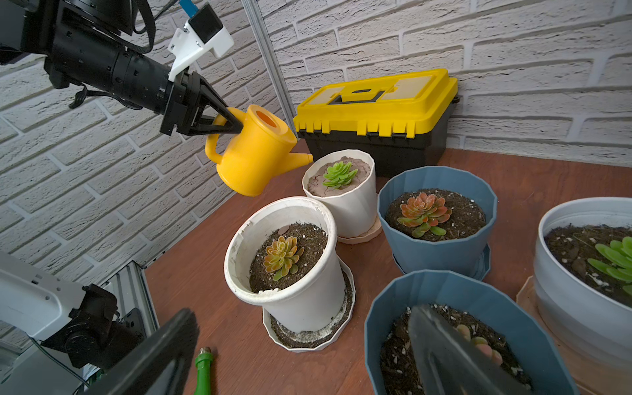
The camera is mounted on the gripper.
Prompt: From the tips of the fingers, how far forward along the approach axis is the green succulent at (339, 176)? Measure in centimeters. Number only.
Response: 31.4

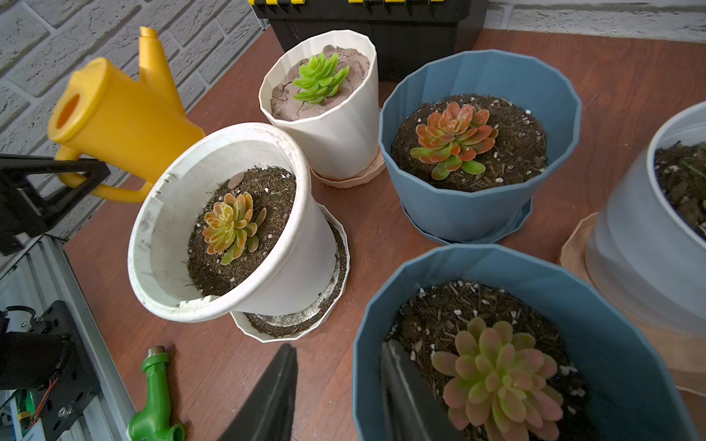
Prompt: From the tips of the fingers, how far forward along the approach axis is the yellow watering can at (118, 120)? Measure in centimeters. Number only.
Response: 19.4

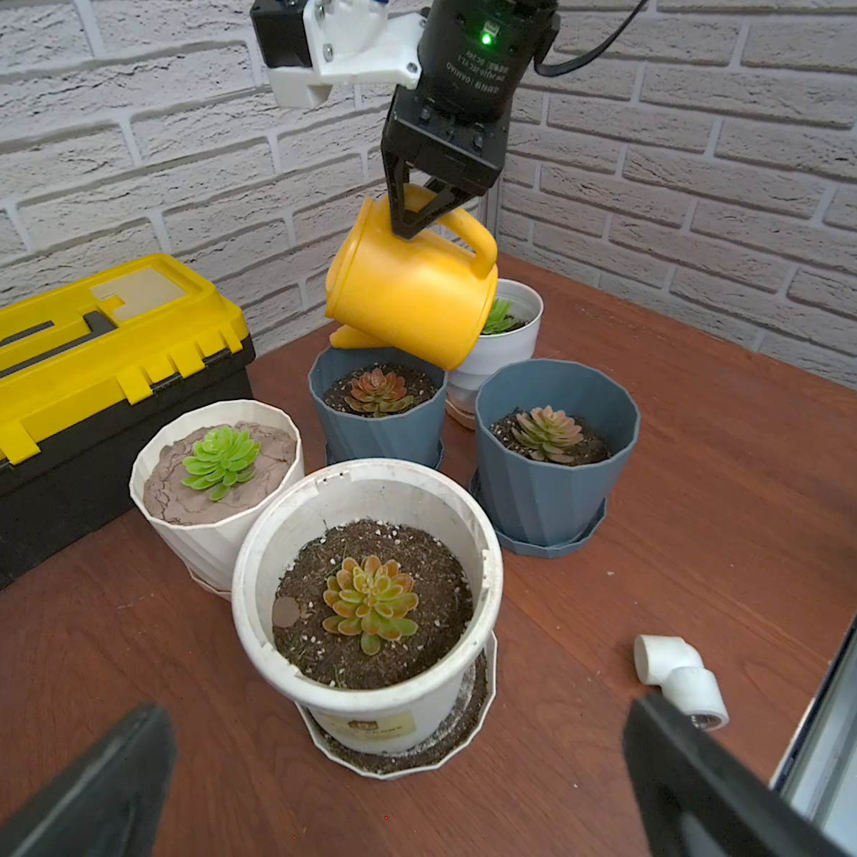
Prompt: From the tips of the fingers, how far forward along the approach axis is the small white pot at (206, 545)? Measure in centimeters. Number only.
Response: 23.2

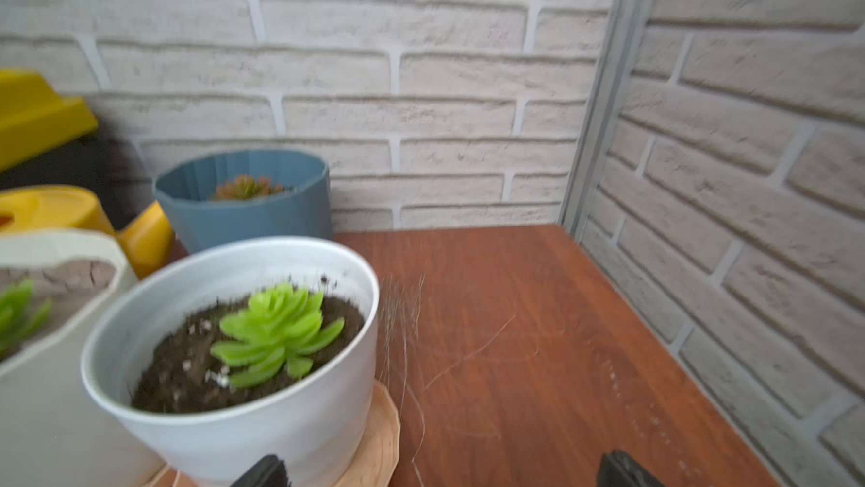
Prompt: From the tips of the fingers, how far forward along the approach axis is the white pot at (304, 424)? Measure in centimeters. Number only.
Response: 2.9

